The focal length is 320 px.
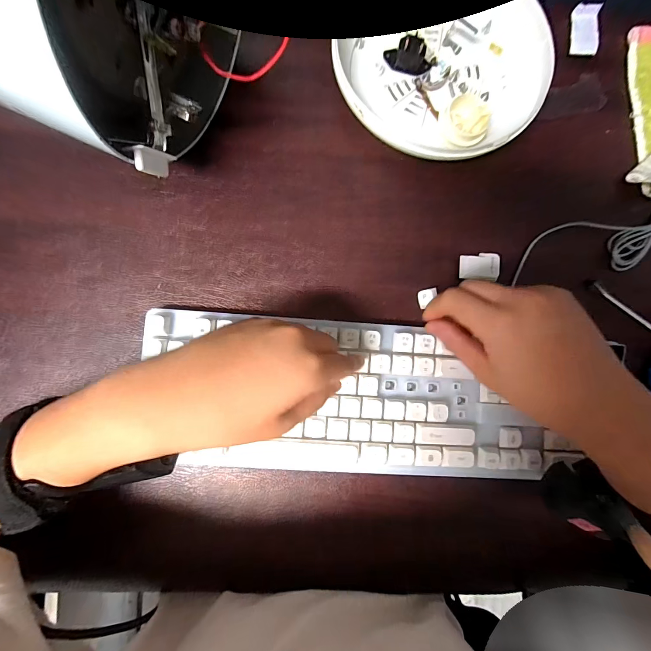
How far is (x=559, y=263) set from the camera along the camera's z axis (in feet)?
1.02

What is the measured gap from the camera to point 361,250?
300 millimetres

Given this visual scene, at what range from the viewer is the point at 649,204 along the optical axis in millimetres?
326

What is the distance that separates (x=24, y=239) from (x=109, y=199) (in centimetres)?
8.2

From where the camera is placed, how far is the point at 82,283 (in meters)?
0.29

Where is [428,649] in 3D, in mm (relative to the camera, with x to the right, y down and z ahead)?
(69, 216, 213)

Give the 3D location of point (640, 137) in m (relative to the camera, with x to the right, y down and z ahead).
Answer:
(0.328, -0.195, 0.333)

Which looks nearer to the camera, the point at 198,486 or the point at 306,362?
the point at 306,362

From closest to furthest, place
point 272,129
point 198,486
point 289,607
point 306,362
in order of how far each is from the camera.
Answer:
point 306,362, point 289,607, point 198,486, point 272,129

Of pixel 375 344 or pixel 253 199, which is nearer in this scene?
pixel 375 344

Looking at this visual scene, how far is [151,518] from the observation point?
27.7 cm

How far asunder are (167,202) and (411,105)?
251 mm

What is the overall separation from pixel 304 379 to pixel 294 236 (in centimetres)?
16.8

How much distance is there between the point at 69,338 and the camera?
0.915ft

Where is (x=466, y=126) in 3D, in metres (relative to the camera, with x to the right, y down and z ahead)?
(0.135, -0.191, 0.308)

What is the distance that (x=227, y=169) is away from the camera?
12.08 inches

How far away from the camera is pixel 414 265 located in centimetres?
30.5

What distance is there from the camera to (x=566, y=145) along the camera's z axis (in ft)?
1.10

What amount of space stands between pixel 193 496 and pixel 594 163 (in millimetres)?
508

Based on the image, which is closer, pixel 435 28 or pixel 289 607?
pixel 289 607

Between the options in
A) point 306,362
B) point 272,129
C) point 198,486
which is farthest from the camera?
point 272,129

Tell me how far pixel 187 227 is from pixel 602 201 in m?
0.41

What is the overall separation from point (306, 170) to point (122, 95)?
0.15 metres
